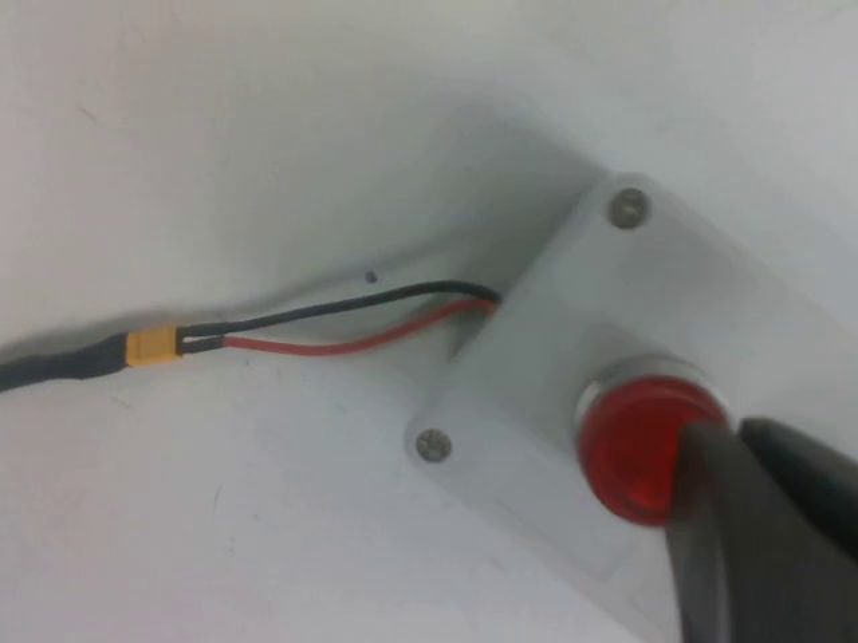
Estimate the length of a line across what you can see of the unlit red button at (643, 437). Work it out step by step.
Real size ≈ 2.6 cm
Edge pixels: (604, 504), (680, 378)
Apparent size = √((680 - 604)² + (504 - 378)²) = 147 px
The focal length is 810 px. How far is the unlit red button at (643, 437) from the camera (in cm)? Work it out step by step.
Distance from the camera = focal length × real size / apparent size = 810 × 2.6 / 147 = 14.3 cm
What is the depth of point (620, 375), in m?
0.15
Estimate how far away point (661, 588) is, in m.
0.17
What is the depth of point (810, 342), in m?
0.15
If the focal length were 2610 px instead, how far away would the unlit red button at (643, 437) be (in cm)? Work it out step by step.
Distance from the camera = focal length × real size / apparent size = 2610 × 2.6 / 147 = 46.2 cm
